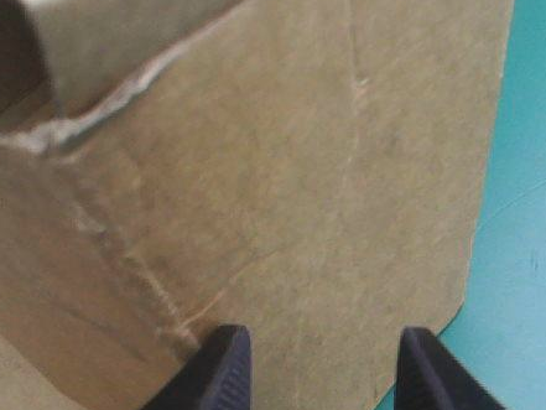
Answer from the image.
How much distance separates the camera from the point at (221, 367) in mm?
99 mm.
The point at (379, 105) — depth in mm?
128 mm.
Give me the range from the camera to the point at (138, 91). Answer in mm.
84 mm.
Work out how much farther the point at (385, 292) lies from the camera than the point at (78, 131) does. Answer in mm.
99 mm.
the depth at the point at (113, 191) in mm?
89 mm.
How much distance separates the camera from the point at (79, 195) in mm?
88 mm.
